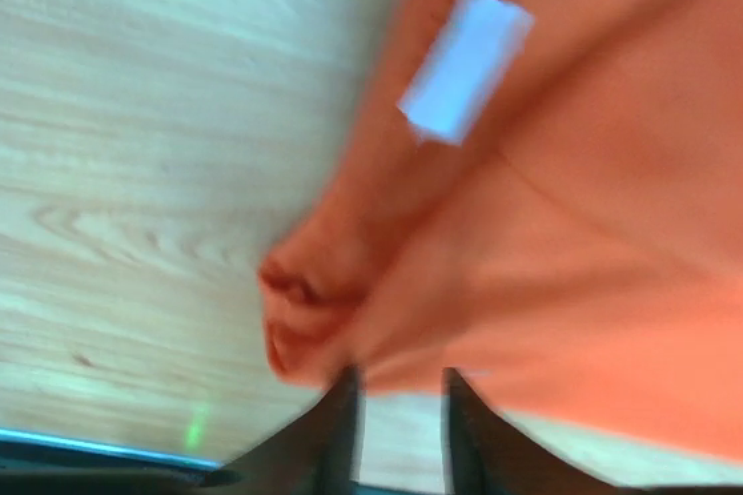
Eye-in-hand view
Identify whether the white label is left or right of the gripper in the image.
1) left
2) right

2

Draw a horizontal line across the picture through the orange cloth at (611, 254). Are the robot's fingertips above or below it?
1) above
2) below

2

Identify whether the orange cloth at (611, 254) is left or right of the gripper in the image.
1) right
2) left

1

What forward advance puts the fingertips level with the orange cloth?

1.9 centimetres

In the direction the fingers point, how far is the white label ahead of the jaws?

1.7 centimetres

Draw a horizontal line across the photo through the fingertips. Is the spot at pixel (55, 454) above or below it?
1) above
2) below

2

